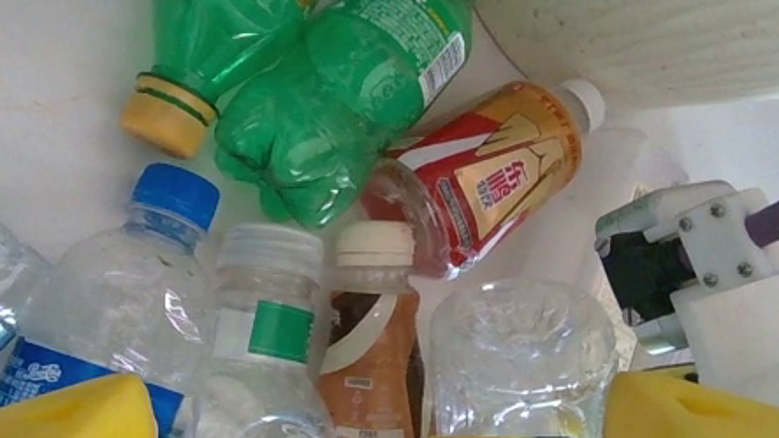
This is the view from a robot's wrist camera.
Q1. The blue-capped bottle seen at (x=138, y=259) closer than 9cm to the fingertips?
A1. No

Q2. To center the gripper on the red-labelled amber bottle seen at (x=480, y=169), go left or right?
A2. Right

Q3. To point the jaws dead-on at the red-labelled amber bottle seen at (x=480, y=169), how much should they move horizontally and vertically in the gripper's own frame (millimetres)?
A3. Right: 44mm; down: 58mm

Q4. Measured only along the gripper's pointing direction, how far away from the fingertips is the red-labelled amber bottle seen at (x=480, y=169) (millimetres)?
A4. 185mm

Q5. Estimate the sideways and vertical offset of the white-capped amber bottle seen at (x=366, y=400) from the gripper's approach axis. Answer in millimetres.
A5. Left: 3mm; down: 125mm

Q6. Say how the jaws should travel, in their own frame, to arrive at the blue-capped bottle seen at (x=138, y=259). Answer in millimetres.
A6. Left: 79mm; down: 61mm; forward: 123mm

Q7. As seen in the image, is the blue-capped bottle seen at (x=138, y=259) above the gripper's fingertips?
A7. Yes

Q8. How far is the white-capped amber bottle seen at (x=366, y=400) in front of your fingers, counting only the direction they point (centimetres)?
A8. 12.5cm

